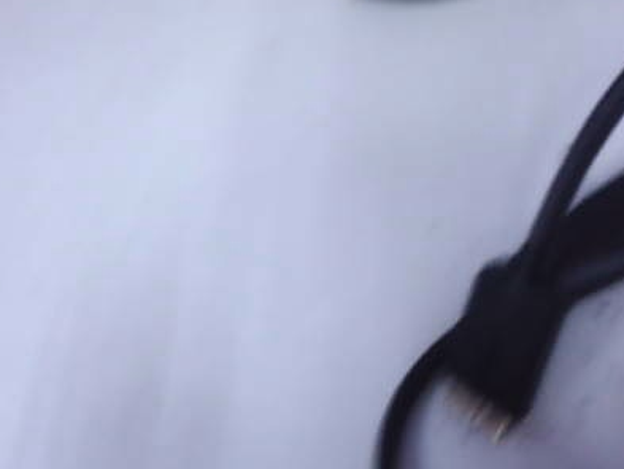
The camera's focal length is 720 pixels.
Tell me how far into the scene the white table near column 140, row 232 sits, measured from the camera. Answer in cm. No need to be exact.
Its depth is about 20 centimetres.

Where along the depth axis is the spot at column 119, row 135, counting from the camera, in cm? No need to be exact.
About 22 centimetres.

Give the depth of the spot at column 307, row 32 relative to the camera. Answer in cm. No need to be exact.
Its depth is about 20 centimetres.

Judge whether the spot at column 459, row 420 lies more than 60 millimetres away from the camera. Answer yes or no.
Yes.

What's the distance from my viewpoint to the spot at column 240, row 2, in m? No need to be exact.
About 0.22 metres from the camera.

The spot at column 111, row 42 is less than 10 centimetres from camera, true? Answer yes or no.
No.

